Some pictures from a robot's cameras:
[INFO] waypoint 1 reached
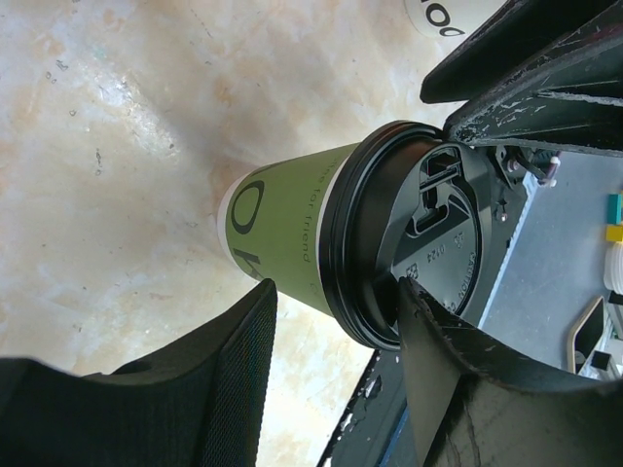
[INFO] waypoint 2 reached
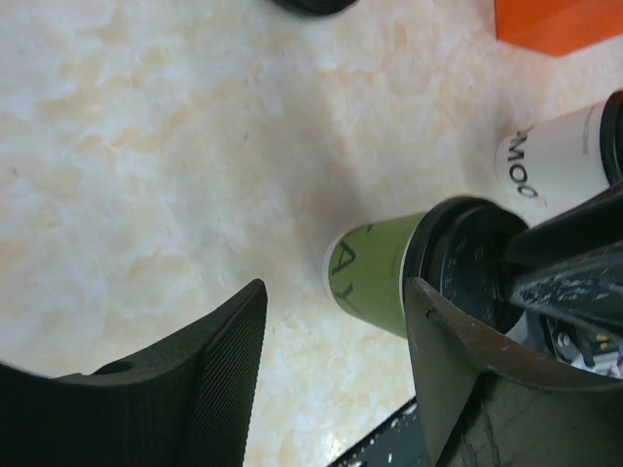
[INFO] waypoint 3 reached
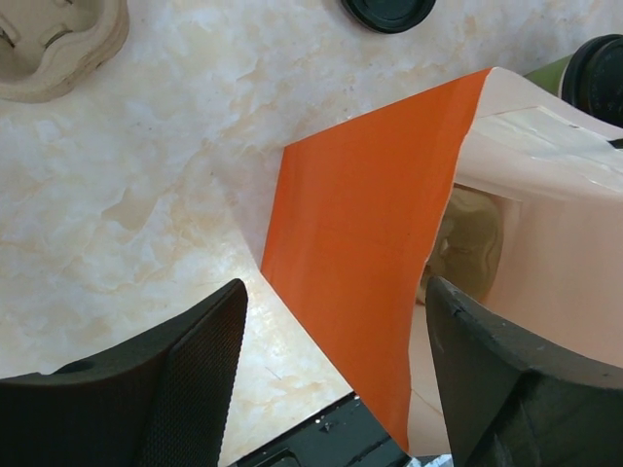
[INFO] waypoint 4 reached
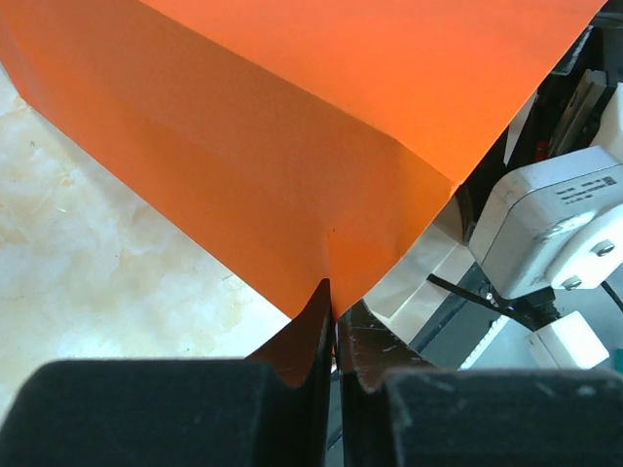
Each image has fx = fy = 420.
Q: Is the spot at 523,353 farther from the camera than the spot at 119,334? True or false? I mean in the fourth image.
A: True
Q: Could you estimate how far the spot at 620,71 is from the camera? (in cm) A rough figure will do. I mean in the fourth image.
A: It's roughly 14 cm from the lens.
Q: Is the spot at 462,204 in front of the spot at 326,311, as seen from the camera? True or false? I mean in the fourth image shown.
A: False
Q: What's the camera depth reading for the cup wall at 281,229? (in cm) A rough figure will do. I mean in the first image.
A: Its depth is about 17 cm.
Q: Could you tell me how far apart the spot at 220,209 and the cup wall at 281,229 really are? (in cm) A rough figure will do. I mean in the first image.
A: ~7 cm
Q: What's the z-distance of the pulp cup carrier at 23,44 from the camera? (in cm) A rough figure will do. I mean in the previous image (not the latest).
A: Depth: 28 cm.
